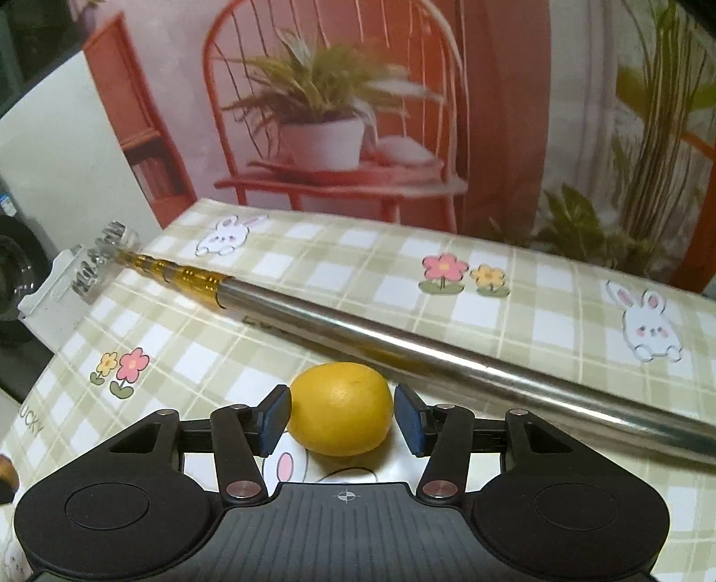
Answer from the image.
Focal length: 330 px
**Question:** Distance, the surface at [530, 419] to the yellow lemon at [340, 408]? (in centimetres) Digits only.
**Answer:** 10.0

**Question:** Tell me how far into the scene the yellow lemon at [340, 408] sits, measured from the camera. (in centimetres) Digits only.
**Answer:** 16.4

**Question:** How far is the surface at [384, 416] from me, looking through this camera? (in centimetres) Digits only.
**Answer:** 16.9

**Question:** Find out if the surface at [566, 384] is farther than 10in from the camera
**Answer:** No.

